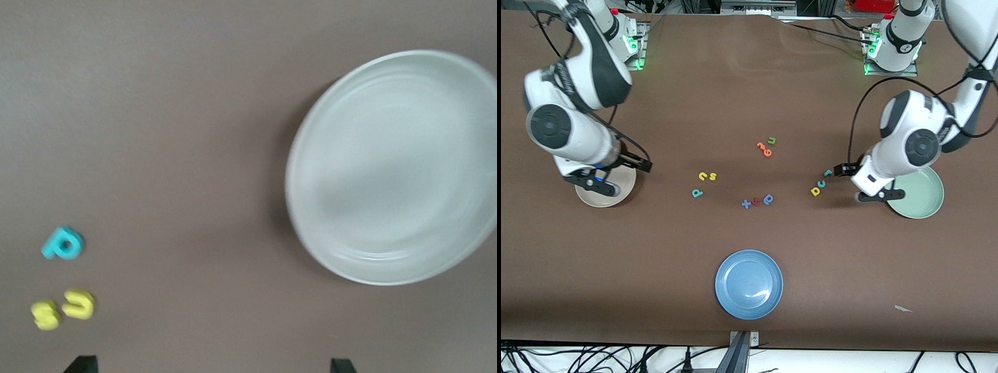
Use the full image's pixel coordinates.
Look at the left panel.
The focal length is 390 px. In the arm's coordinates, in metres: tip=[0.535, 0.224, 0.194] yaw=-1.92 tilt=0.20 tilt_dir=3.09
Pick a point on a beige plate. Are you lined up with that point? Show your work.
Beige plate: pixel (404, 172)
Spot straight below the gripper: (215, 224)
Error right in the picture ≈ 0.166 m
Error up in the picture ≈ 0.044 m
Picture right, in the arm's axes = (cos(yaw), sin(yaw)) = (cos(-1.92), sin(-1.92)) = (-0.342, -0.940)
Picture up, in the arm's axes = (-sin(yaw), cos(yaw)) = (0.940, -0.342)
Move = error right · picture right + error up · picture up = 0.166 · (-0.342, -0.940) + 0.044 · (0.940, -0.342) = (-0.015, -0.171) m
New position = tip + move = (0.535, 0.224) + (-0.015, -0.171) = (0.520, 0.053) m
Length of the move = √((-0.015)² + (-0.171)²) = 0.172 m
Lined up (within 0.02 m)? 0.172 ≥ 0.02, so no
